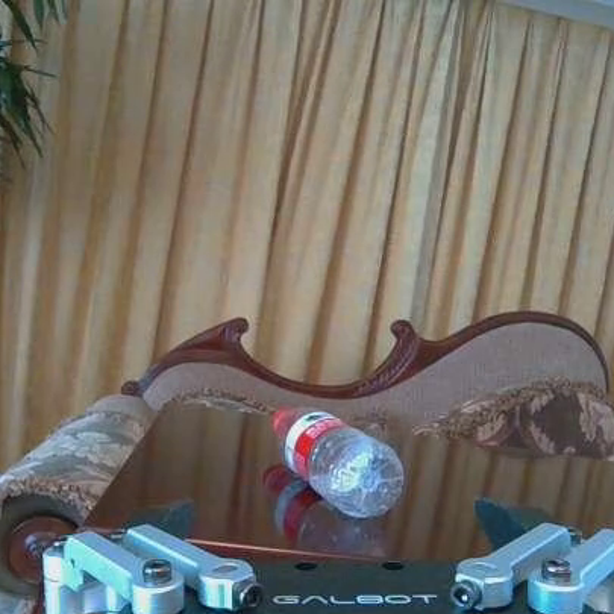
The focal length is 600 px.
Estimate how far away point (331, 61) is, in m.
2.438
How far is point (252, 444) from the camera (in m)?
0.667
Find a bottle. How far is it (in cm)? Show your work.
Pixel: (338, 460)
Endpoints: (315, 493), (353, 427)
Span in the image = sqrt((353 - 315)**2 + (493 - 427)**2) = 76 px
True span ~ 6.3 cm
Distance = focal length * true span / span in the image = 600 * 6.3 / 76 = 49.7 cm
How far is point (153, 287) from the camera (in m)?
2.442
